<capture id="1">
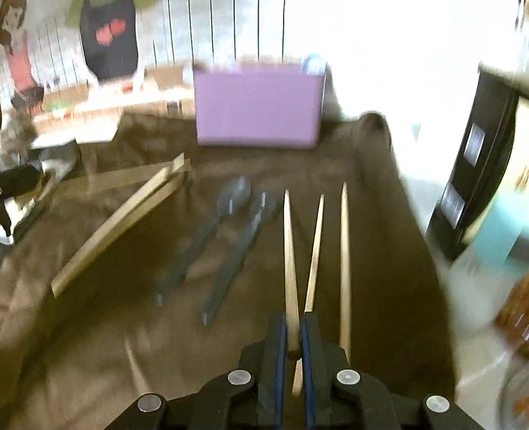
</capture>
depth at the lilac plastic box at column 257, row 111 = 0.38 m.
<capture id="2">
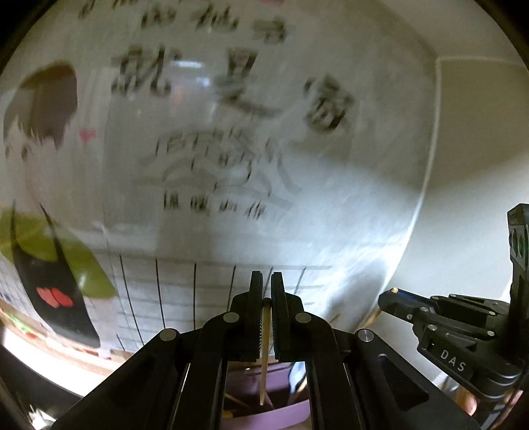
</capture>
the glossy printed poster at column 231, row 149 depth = 0.16 m.
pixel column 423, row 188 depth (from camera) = 0.24 m.
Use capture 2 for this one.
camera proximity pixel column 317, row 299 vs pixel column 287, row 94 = Pixel column 287, row 94.
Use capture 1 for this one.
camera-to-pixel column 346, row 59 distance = 0.41 m.
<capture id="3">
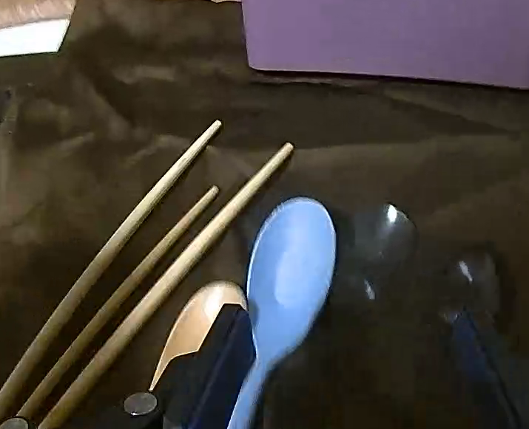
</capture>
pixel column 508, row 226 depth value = 0.18 m.
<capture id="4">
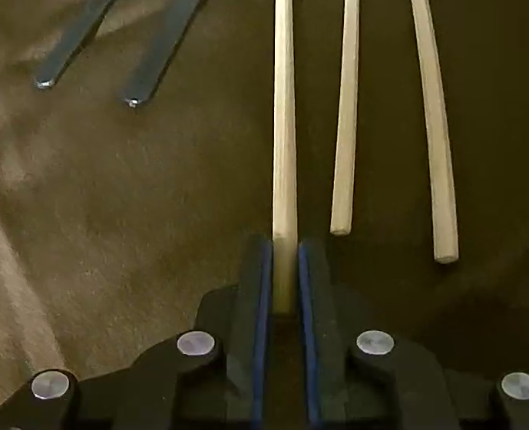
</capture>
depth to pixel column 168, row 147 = 0.16 m.
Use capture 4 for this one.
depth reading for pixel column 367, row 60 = 0.16 m.
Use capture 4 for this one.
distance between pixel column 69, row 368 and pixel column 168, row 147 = 0.08 m.
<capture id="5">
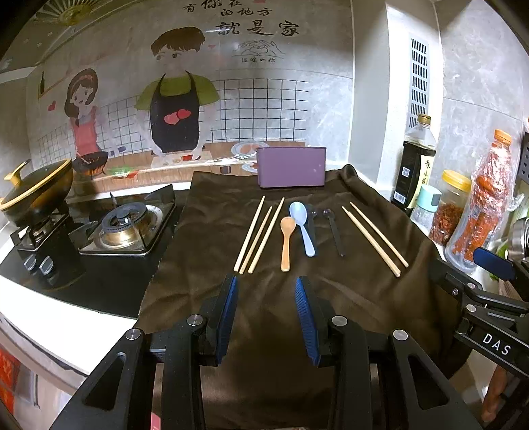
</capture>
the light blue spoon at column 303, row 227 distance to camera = 0.39 m.
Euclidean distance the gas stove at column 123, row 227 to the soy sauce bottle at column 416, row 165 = 0.63 m.
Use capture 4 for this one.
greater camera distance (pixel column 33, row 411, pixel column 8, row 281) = Pixel column 8, row 281.
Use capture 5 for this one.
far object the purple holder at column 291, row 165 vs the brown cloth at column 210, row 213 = The purple holder.
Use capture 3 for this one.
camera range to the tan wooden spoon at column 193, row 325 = 0.18 m.
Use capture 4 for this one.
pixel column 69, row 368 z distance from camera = 0.13 m.
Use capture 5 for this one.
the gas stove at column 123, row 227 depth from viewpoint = 0.35 m.
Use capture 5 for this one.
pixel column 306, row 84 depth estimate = 0.52 m.
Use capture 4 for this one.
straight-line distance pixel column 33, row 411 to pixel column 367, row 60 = 0.15 m.
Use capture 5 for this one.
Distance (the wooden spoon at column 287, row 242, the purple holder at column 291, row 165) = 0.25 m.
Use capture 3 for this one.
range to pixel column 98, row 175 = 0.24 m.
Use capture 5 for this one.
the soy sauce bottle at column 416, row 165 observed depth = 0.36 m.
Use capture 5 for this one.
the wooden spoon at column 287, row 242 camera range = 0.36 m.
